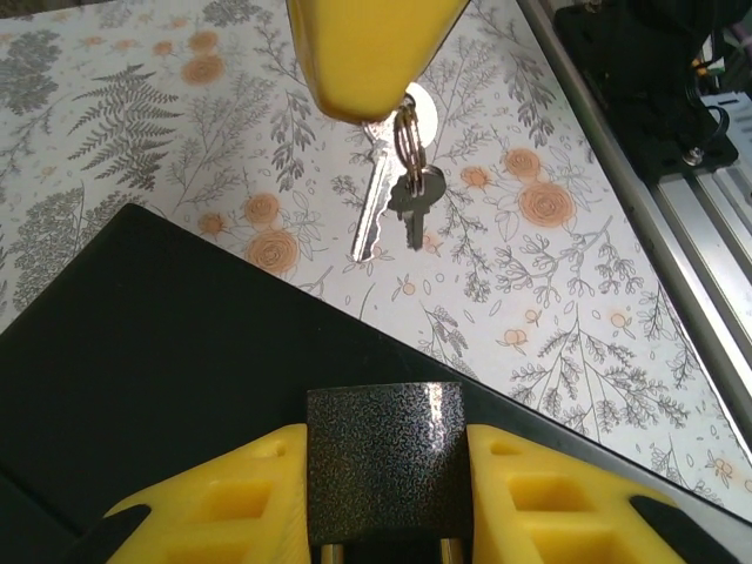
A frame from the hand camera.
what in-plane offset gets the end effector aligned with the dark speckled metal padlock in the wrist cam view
0mm to the left, 8mm up

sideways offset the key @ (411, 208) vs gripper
6mm to the right

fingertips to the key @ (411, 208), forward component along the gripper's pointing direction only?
37mm

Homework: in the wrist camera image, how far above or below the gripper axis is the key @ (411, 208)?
40mm up

